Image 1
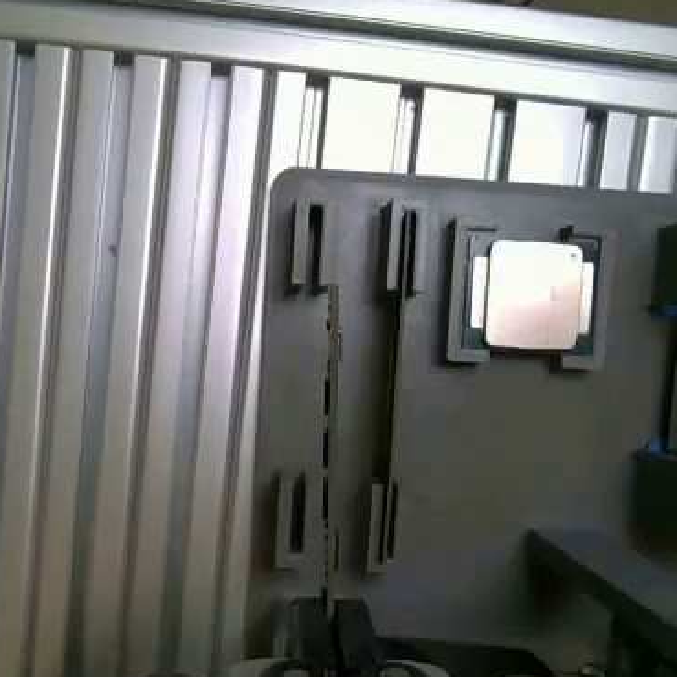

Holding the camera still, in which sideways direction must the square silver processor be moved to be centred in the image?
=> left
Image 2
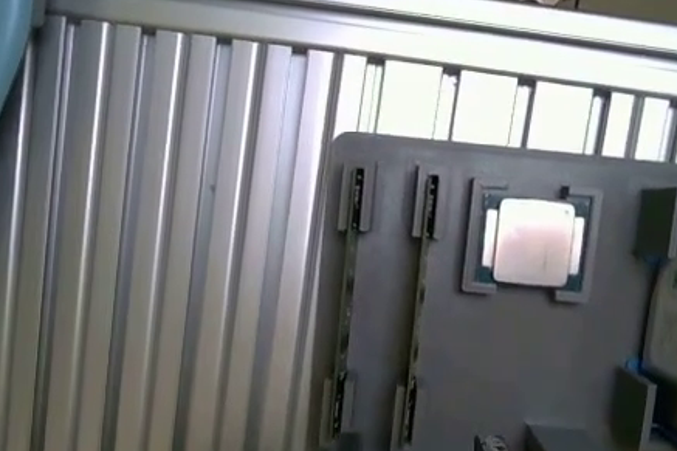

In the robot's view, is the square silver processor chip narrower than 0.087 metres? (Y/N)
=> Y
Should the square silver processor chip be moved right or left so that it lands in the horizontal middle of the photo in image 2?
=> left
